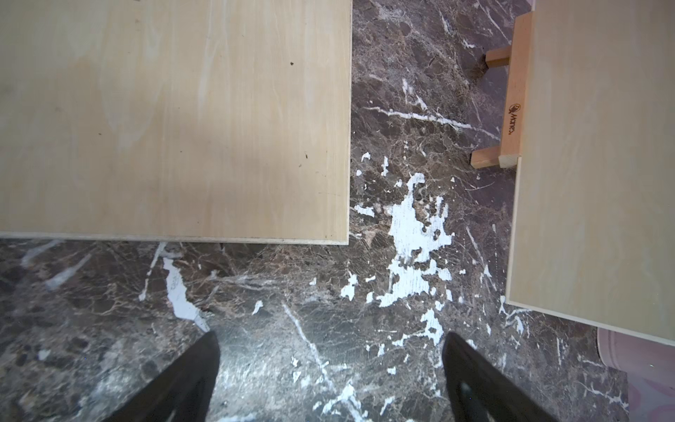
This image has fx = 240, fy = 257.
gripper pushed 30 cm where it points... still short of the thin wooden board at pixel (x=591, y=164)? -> No.
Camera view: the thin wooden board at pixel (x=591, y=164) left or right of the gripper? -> Right.
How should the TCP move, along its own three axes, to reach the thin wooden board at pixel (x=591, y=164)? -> Right: 25.6 cm, up: 2.2 cm and forward: 16.3 cm.
